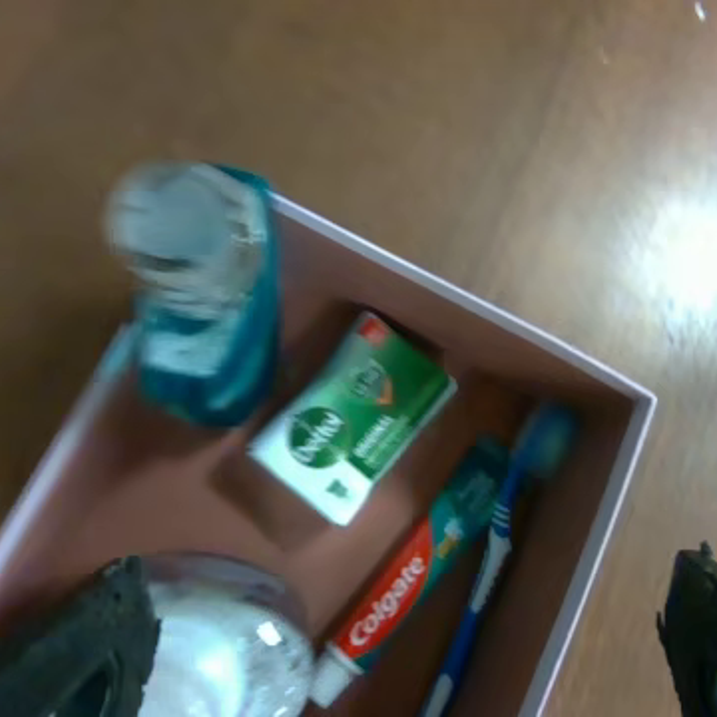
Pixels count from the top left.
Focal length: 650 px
> What planar nudge makes the fingers point straight at the bottle @ 188,210?
0.05 meters to the left and 0.04 meters up
> Can you see if the toothpaste tube @ 455,524 is left of the fingertips? (yes/no)
No
> Figure out whether the container @ 144,486 lies left or right of the hand.
Left
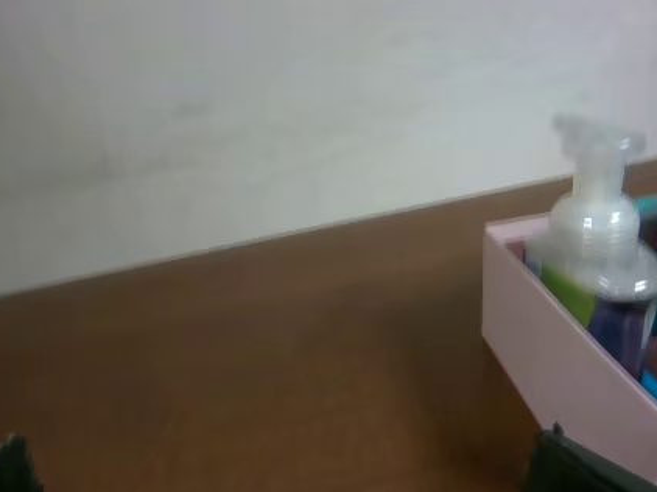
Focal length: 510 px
> Can you see if the bottle @ 589,259 is left of the fingertips? (yes/no)
No
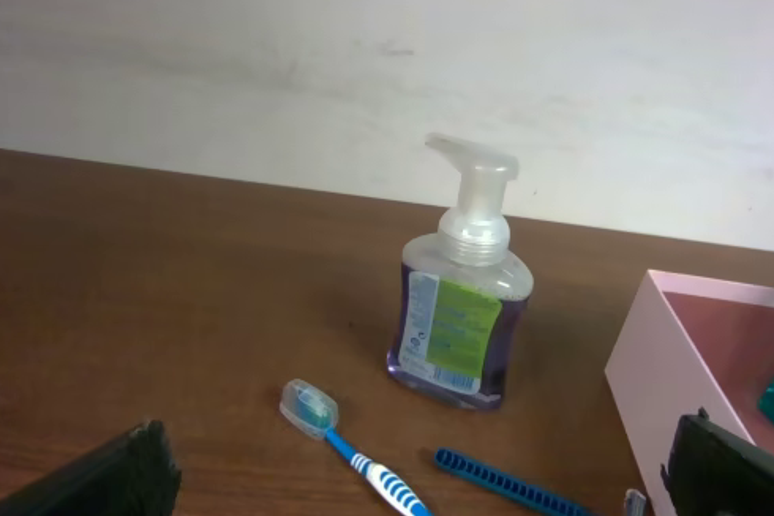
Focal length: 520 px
> Can you see if the blue-and-white toothbrush is left of the fingertips? (yes/no)
Yes
